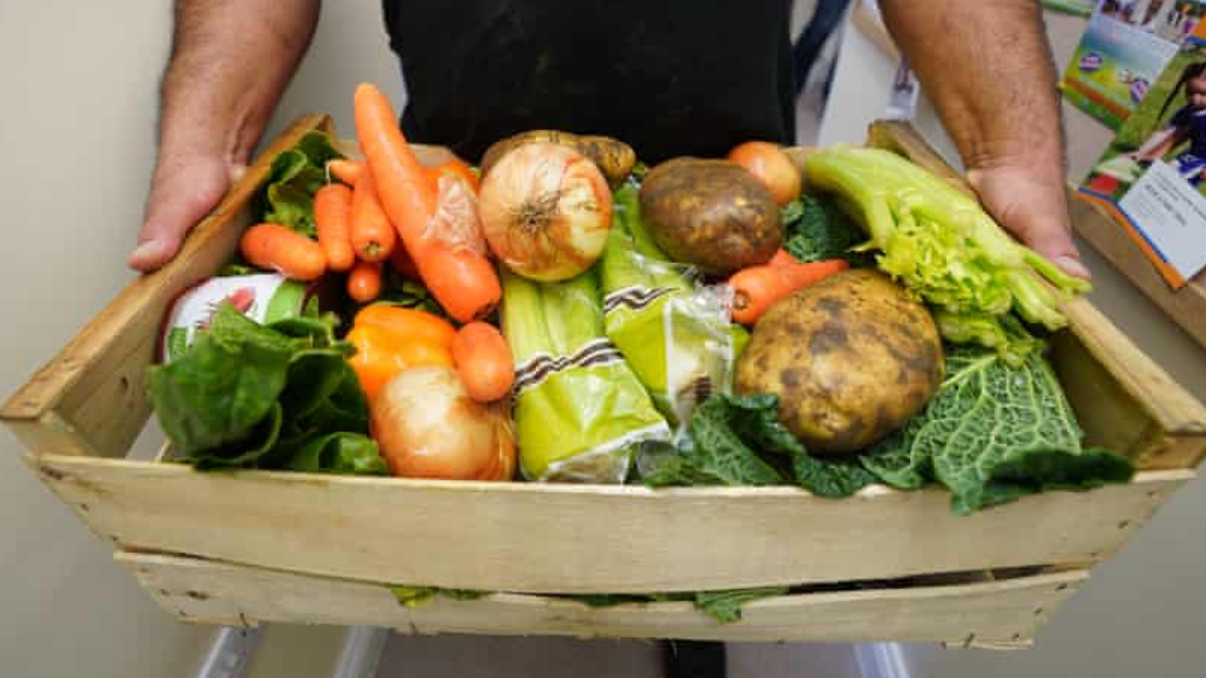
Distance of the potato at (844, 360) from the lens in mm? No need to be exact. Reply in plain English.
The potato at (844, 360) has a depth from the camera of 324 mm.
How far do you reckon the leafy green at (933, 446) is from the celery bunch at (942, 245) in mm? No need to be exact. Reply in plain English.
A string stretched from the leafy green at (933, 446) to the celery bunch at (942, 245) would measure 99 mm.
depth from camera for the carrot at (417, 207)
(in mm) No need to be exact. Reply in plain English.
The z-distance from the camera to the carrot at (417, 207) is 407 mm.
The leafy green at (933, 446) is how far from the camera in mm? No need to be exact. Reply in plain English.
The range from the camera to the leafy green at (933, 446) is 326 mm.
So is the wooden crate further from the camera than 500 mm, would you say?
nope
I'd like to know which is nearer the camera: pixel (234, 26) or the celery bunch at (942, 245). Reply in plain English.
In the comparison between pixel (234, 26) and the celery bunch at (942, 245), the closer to the camera is the celery bunch at (942, 245).
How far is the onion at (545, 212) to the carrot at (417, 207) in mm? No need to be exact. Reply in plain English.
The Euclidean distance from the onion at (545, 212) to the carrot at (417, 207) measures 87 mm.
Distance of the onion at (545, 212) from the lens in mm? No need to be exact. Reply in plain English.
The distance from the camera to the onion at (545, 212) is 360 mm.
